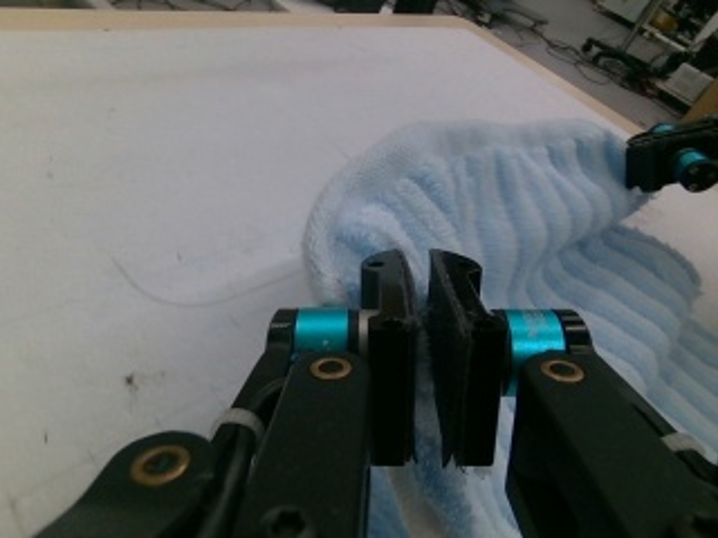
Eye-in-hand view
I need to know which of the spot at column 348, row 205 and the spot at column 555, row 337 is farther from the camera.
Answer:
spot at column 348, row 205
So how far away from us is the spot at column 402, row 75 in this picture (m)? Just the number.
Answer:
0.41
How much deeper does the spot at column 494, row 43 sit in the image than the spot at column 472, row 440 (m)? Just the number.
Answer:
0.47
Give me the direct distance from the spot at column 348, row 205 to the spot at column 494, row 43. In m, please. Just the number.
Answer:
0.51
